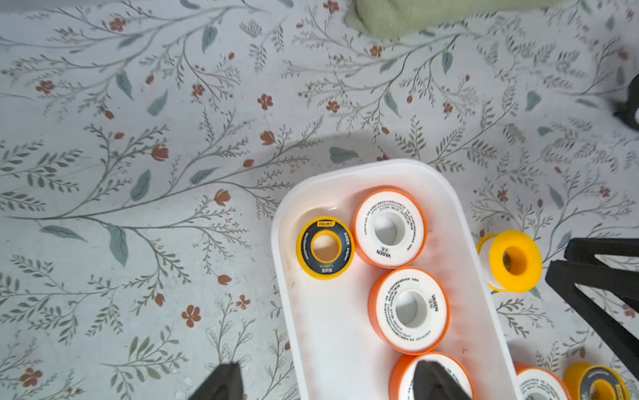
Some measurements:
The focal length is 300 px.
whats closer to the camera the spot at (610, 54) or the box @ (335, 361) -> I'd say the box @ (335, 361).
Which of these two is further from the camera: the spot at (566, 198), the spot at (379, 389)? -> My answer is the spot at (566, 198).
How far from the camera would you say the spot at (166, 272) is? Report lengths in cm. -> Estimated at 27.6 centimetres.
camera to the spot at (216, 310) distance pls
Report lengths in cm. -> It's about 27.2 centimetres away.
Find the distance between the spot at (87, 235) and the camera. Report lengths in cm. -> The spot at (87, 235) sits about 27.8 centimetres away.
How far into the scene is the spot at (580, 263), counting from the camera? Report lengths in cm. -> Maybe 17.7 centimetres.
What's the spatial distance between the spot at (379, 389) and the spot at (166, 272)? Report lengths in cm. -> It's about 21.6 centimetres.
